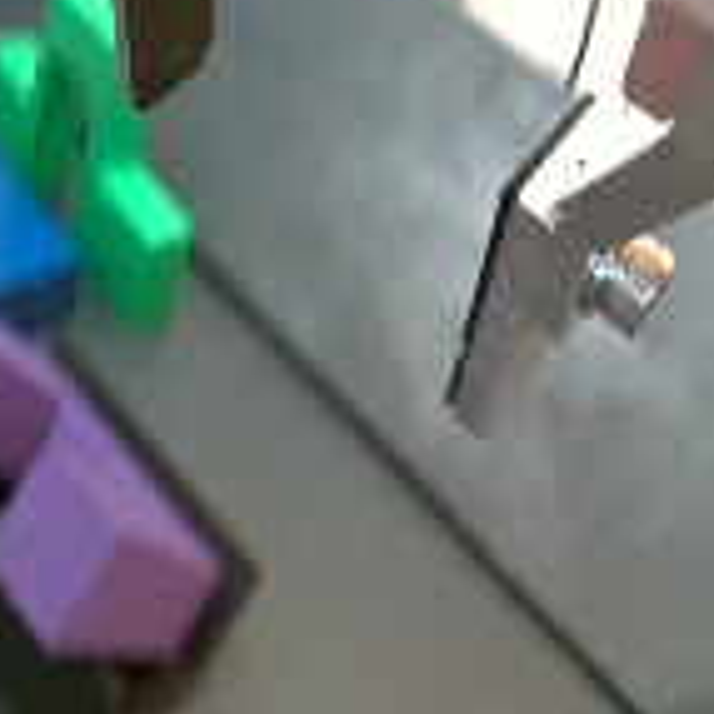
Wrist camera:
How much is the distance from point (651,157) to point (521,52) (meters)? 0.424
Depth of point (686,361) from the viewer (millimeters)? 441
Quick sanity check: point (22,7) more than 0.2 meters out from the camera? Yes
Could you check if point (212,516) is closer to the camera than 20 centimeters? No
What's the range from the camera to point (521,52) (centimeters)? 49.6
